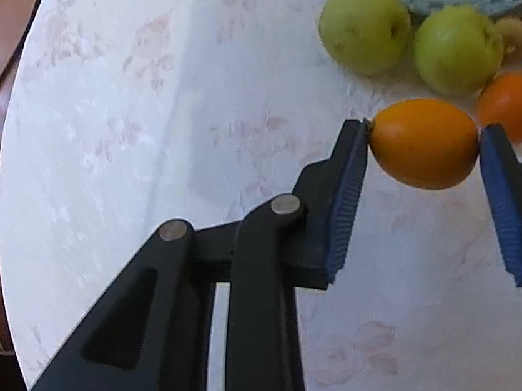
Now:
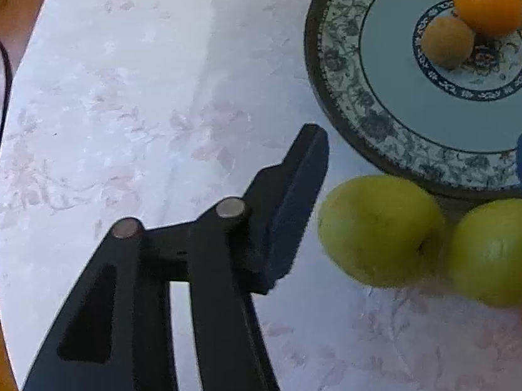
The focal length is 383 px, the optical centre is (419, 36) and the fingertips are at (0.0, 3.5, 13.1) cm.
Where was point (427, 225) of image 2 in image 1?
[397, 14]
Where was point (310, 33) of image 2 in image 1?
out of view
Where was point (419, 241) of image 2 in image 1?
[392, 24]
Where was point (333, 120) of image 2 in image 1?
out of view
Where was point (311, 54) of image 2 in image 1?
out of view
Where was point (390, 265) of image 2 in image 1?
[369, 53]
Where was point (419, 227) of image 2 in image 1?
[391, 13]
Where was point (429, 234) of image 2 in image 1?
[398, 21]
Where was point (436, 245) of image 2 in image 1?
[405, 37]
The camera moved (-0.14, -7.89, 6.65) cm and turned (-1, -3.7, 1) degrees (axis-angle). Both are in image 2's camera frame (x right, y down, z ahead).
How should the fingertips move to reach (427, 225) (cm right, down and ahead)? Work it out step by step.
Same point in image 1: (397, 14)
Lens distortion: significant, but it mostly cancels in the depth
Without the rotation = (397, 14) rotated by (1, 3.7, -1) degrees = (421, 7)
Disparity in y = 7 - 225 = -218 px
Pixels from centre = 7 - 36 = -29 px
Depth = (focal length * move down - pixels from centre * move ahead) / disparity = (383 * (-7.89) - (-29) * 6.65) / (-218) = (-3021.87 - (-192.85)) / (-218) = -2829.02 / (-218) = 13.0 cm
Right of the camera: about 0.3 cm
Down from the camera: about 7.0 cm
From the fingertips = (right, down, depth) - fingertips = (0.3, 7.0, 13.0) - (0.0, 3.5, 13.1) = (0.3, 3.5, -0.1) cm
Between the fingers? no
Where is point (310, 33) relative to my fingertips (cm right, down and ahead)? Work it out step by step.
Same point in image 1: out of view, so can't triangulate
Depth by eye: about 18.2 cm
Right of the camera = (x - centre x) * depth / focal length = (310 - 419) * 18.2 / 383 = -5.2 cm
Down from the camera = (y - centre y) * depth / focal length = (33 - 36) * 18.2 / 383 = -0.1 cm
From the fingertips = (right, down, depth) - fingertips = (-5.2, -0.1, 18.2) - (0.0, 3.5, 13.1) = (-5.2, -3.6, 5.1) cm
Between the fingers? no
